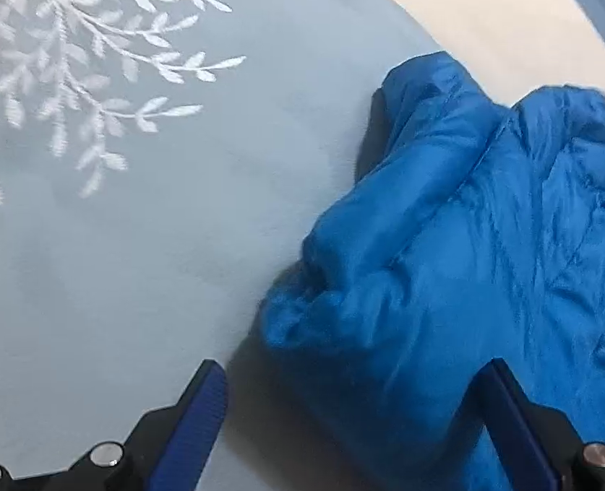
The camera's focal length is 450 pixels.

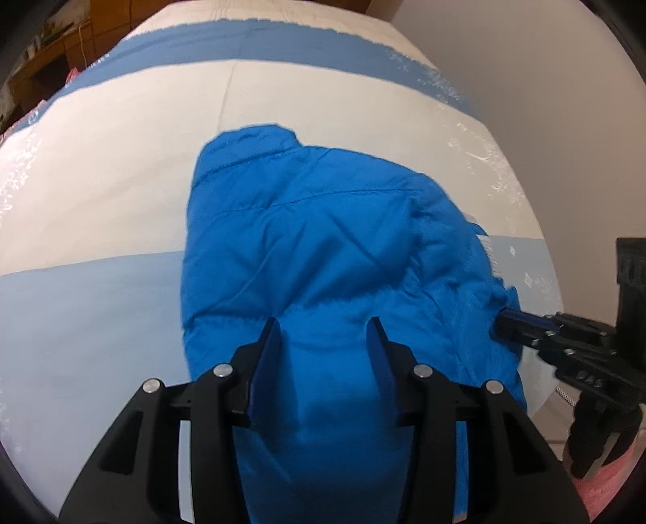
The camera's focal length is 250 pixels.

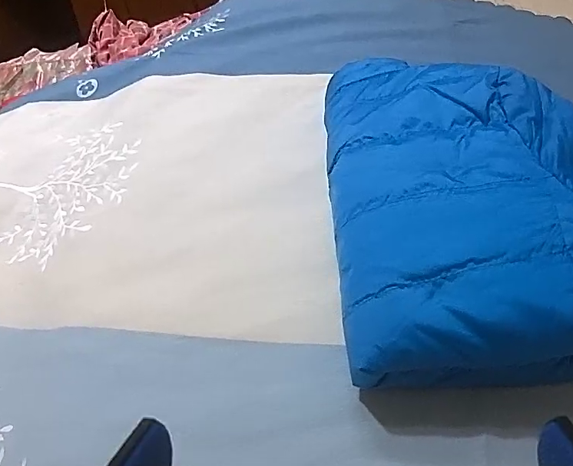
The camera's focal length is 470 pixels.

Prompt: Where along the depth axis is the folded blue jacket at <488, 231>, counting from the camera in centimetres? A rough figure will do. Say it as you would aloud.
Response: Twenty-seven centimetres

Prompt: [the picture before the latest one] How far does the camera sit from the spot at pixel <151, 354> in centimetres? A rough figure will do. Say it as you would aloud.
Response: Fifteen centimetres

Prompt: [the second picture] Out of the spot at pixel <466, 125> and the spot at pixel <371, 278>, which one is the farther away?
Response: The spot at pixel <466, 125>

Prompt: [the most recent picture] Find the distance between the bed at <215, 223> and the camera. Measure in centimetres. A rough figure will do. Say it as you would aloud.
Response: Forty-two centimetres

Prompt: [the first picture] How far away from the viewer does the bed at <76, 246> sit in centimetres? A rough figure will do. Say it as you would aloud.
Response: Thirteen centimetres

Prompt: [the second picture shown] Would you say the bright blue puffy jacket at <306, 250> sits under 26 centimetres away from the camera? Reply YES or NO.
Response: YES

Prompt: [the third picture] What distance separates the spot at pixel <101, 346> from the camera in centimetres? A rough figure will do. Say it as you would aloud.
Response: Thirty-five centimetres

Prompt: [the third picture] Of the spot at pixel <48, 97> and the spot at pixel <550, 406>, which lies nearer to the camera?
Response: The spot at pixel <550, 406>

